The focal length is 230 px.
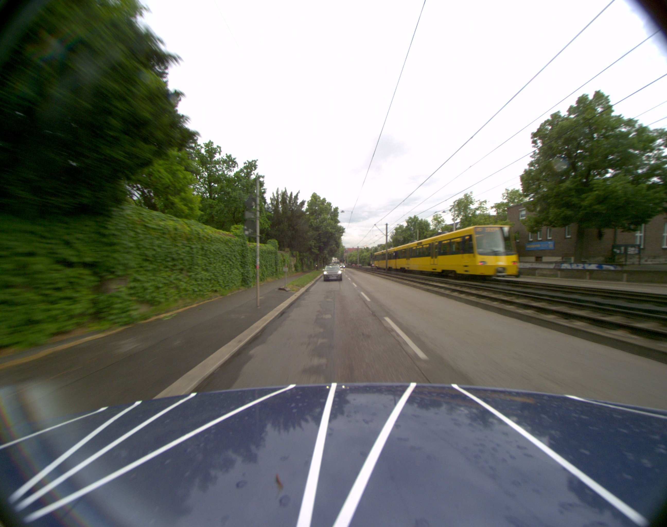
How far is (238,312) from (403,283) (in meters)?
11.0

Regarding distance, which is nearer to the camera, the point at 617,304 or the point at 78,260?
the point at 78,260

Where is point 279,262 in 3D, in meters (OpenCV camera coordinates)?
(-5.15, -0.38, 21.63)

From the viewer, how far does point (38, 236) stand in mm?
3997

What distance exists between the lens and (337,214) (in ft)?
141

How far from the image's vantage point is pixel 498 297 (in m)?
9.82

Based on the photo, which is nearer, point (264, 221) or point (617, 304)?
point (617, 304)

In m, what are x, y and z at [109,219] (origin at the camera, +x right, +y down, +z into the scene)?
(-4.88, -1.01, 5.07)

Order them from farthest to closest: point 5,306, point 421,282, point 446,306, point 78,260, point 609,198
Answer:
point 609,198 → point 421,282 → point 446,306 → point 78,260 → point 5,306

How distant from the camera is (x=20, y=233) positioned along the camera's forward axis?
3.72 m

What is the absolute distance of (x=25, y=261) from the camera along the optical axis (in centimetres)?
372

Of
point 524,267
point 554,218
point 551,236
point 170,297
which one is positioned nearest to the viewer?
point 170,297

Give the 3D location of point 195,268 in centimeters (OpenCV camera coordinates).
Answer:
(-515, 10, 866)

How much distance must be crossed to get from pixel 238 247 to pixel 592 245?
3460 cm

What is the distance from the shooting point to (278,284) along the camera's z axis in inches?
673

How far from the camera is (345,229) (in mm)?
39586

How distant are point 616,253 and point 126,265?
125ft

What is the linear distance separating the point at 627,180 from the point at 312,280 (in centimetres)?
2597

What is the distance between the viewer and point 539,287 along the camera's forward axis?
12054 millimetres

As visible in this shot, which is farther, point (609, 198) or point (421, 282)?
point (609, 198)

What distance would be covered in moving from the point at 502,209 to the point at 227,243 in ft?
171

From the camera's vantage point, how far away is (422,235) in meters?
63.7

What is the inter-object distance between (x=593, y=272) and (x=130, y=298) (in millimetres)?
26591
